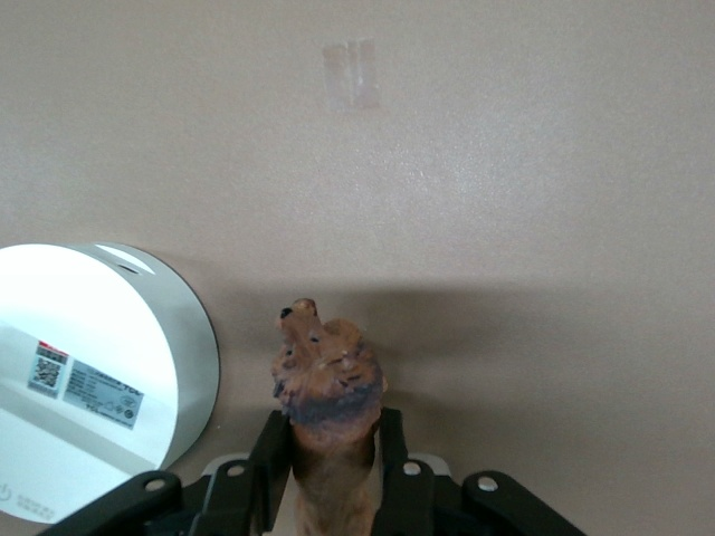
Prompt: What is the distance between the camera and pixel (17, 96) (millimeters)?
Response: Around 207 millimeters

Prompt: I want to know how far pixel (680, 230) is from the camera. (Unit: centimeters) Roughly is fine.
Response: Around 18 centimeters

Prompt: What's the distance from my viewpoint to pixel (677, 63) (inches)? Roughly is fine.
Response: Around 7 inches

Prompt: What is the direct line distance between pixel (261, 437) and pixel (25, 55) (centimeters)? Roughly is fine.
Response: Around 21 centimeters

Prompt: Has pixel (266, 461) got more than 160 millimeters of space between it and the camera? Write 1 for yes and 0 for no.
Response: 0

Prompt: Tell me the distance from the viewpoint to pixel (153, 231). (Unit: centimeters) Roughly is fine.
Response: Around 20 centimeters

